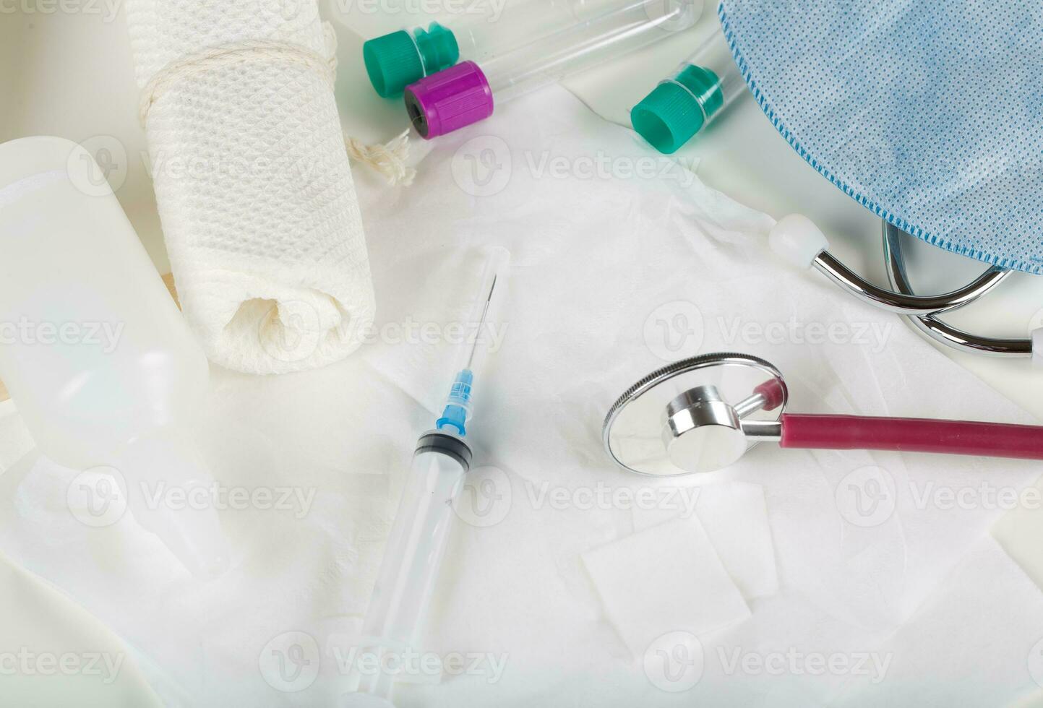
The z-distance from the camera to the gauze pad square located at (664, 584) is 0.266 m.
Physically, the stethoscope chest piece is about 0.042 m in length.
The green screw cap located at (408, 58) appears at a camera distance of 0.322 m.
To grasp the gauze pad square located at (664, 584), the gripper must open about 0.032 m.
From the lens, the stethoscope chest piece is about 0.254 m away.
